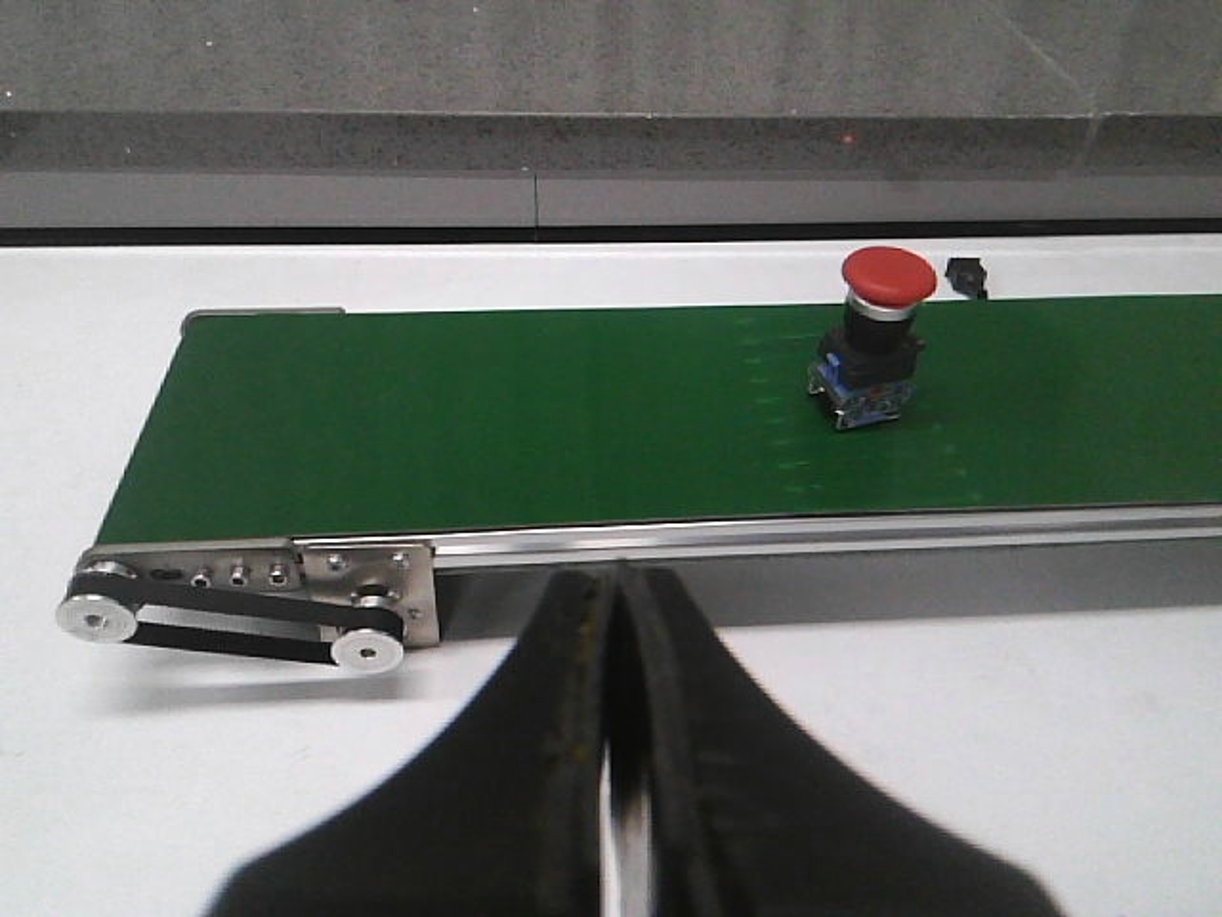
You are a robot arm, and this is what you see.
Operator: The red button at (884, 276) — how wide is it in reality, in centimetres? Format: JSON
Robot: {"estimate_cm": 3.6}
